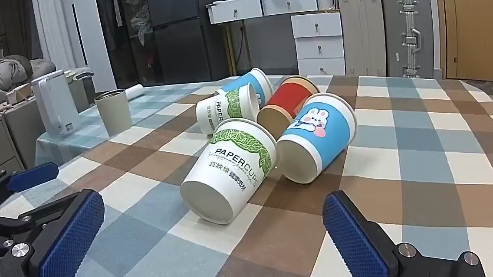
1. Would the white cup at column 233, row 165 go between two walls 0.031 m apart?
no
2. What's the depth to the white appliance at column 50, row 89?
Estimated at 78.2 cm.
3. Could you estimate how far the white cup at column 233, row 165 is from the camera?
21.8 cm or so.
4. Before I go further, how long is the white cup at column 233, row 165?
It's about 10.1 cm long.
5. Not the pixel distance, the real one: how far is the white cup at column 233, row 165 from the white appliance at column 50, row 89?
81.6 cm
